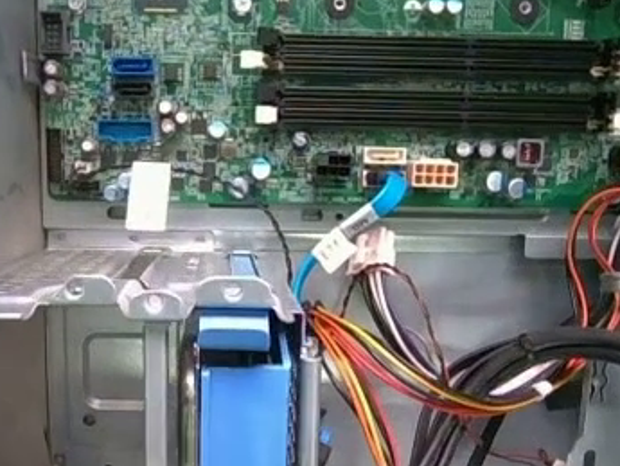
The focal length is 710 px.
Input: Give the 3D distance separating the disk near [245, 407] and the motherboard near [372, 27]. (in m) Just the number.
Output: 0.189
Input: Quick one: depth of the spot at [51, 47]? (in m) Just the number.
Output: 0.280
Input: Find the depth of the motherboard near [372, 27]. (in m) Just the number.
Output: 0.302
Input: What distance is the disk near [245, 407] from the camera at? (in m) Just the number.
Output: 0.165
Input: I want to know how far the spot at [115, 213] is from the spot at [383, 443]. (in m) Just the number.
Output: 0.146
Input: Where along the depth axis is the spot at [115, 213], counting from the camera? (in m) Just the number.
Output: 0.300
